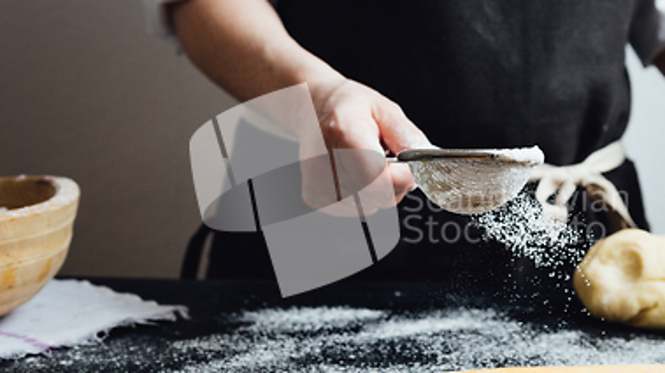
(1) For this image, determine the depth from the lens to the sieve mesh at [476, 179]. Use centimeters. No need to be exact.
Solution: 57 cm
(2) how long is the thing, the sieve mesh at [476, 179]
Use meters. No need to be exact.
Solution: 0.09 m
